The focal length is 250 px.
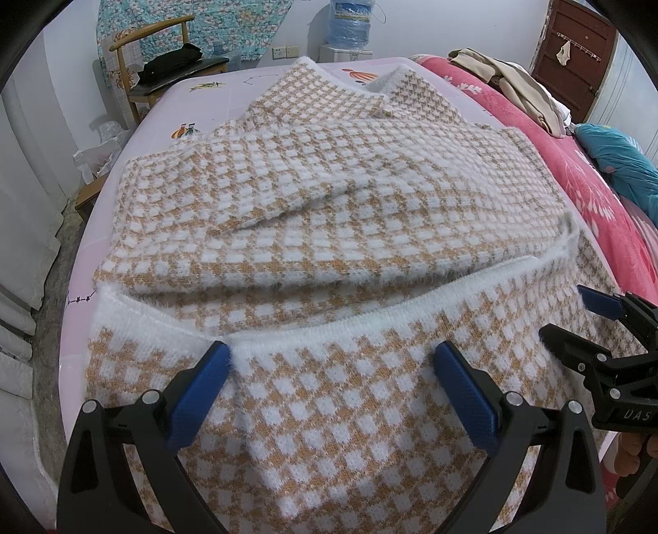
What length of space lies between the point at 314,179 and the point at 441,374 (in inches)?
4.36

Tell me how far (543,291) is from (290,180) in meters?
0.165

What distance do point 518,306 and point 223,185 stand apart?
17.1cm

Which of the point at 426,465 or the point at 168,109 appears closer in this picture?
the point at 426,465

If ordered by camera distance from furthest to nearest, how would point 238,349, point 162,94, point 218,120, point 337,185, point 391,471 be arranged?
point 162,94 > point 218,120 > point 337,185 > point 238,349 > point 391,471

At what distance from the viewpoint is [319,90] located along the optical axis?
8.20 inches

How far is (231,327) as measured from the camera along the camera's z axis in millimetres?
103

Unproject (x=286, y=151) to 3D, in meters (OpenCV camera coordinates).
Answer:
(-0.026, -0.078, 0.144)

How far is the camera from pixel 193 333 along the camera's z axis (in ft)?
0.308

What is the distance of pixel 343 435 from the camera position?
8.0 cm

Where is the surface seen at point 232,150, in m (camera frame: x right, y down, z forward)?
(-0.062, -0.080, 0.140)

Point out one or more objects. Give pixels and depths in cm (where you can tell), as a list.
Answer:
- teal pillow [617,156]
- pink bed sheet [164,107]: 26.6 cm
- fuzzy white hem band [370,304]
- red flowered blanket [596,205]
- wooden chair [199,69]
- water bottle [350,24]

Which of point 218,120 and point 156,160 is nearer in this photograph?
point 156,160

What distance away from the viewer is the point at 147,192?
12.1 centimetres

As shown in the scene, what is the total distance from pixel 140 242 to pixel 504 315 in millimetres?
186

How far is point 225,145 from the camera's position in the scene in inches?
5.49

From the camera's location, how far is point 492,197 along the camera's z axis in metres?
0.140

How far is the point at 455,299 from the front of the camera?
10.0 cm
